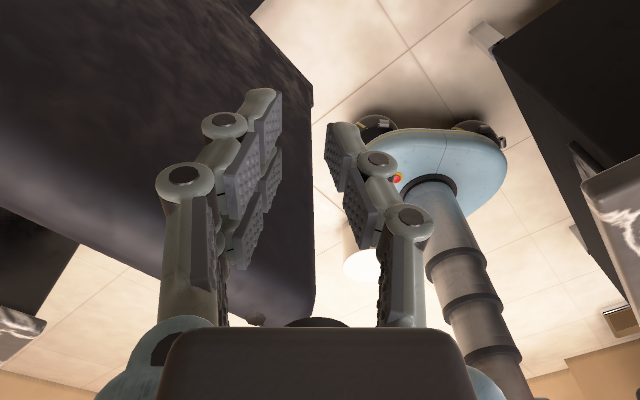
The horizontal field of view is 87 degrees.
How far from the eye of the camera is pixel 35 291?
96.6 centimetres

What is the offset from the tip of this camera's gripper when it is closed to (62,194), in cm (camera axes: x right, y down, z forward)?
(-13.0, 1.9, 3.6)

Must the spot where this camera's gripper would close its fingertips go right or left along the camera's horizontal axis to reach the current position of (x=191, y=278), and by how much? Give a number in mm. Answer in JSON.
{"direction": "left", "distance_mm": 19}

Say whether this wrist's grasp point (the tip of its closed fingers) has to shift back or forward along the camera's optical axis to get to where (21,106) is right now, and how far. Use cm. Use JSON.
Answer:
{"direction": "forward", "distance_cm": 2.8}

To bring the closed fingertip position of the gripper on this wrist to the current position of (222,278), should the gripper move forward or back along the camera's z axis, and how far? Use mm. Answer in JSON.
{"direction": "back", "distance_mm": 43}

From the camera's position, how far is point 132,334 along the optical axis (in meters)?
2.293

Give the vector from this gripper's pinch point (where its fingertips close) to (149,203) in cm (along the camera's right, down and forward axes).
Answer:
(-9.7, 2.4, 6.2)

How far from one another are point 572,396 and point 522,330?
1.054m

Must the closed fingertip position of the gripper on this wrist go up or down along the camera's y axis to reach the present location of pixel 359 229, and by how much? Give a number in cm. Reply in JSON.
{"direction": "down", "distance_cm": 3.2}

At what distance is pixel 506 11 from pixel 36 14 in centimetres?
117.3

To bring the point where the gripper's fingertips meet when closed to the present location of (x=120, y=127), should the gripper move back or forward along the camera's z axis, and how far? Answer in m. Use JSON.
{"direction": "forward", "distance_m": 0.071}

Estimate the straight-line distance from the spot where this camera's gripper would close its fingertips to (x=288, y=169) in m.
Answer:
0.225

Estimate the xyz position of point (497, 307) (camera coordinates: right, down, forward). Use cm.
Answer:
(42.1, 25.5, 80.4)

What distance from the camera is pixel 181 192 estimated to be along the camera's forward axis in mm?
85

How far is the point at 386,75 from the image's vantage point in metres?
1.130

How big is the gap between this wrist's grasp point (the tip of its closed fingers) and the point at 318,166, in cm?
124.0

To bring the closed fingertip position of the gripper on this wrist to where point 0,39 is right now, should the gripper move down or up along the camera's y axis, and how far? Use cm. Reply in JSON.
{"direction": "up", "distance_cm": 6.4}

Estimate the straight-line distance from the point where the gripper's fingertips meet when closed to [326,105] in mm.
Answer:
1098

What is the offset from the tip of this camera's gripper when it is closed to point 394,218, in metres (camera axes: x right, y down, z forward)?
(0.030, 0.027, -0.041)

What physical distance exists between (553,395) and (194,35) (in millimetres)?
3843
